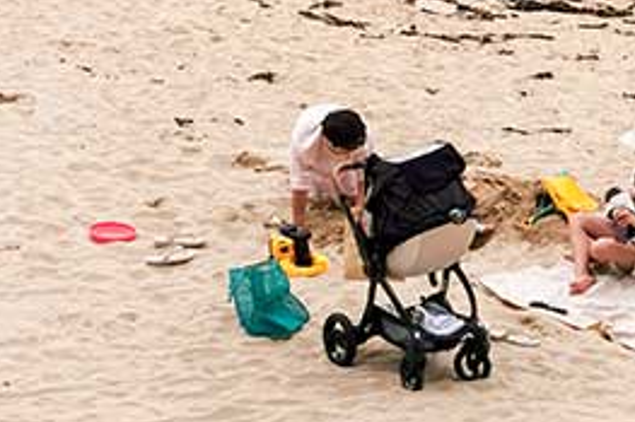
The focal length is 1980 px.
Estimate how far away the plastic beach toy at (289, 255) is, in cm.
1031.2
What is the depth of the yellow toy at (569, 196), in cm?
1100.0
